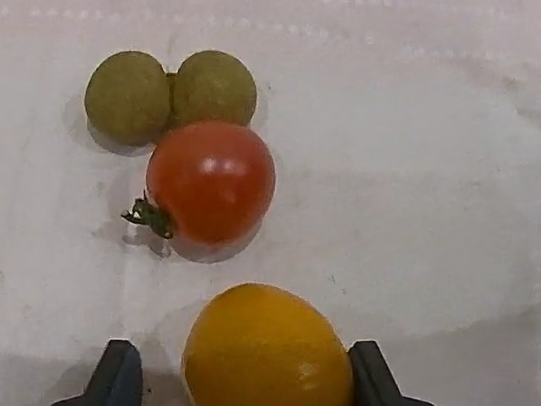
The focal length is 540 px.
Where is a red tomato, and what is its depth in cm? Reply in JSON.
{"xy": [211, 177], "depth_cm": 12.0}
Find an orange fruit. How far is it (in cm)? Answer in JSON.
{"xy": [270, 378], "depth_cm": 10.2}
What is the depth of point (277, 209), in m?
0.148
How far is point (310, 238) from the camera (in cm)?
14.6
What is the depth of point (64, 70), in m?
0.153
